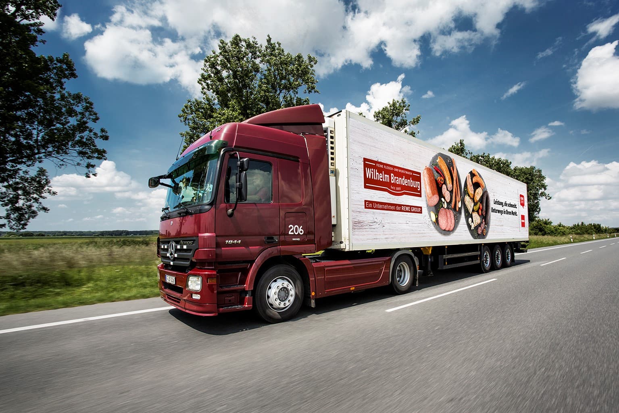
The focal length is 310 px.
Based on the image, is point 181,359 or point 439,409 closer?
point 439,409

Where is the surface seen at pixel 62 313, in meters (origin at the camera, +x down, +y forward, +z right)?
(1.75, 5.11, -4.06)

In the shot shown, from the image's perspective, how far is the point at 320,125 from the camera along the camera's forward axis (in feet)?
18.4

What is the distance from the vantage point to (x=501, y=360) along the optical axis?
3.09 meters

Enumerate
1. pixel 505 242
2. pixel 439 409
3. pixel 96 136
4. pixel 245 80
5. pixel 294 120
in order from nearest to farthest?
pixel 439 409
pixel 294 120
pixel 505 242
pixel 96 136
pixel 245 80

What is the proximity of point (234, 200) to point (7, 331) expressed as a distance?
11.4 ft

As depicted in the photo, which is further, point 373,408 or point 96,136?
point 96,136

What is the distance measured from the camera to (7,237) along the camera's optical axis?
1847 cm

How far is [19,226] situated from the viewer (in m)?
13.7

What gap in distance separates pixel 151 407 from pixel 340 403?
1407 mm

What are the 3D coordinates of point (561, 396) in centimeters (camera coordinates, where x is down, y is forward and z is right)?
(146, 239, 193)

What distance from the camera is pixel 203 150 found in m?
4.48

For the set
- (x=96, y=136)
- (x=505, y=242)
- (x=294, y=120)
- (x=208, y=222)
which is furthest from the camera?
(x=96, y=136)

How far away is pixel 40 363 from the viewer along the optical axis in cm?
316

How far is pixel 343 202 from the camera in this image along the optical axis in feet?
18.2

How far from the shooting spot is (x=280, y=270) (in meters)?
4.59

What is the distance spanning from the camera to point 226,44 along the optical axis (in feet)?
63.8

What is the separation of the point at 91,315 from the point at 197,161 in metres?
3.03

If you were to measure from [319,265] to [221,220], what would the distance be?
182 centimetres

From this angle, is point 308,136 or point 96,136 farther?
point 96,136

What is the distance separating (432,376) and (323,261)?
2701 millimetres

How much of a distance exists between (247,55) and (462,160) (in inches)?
643

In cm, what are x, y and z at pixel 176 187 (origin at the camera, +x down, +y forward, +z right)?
(-30, 502, -215)
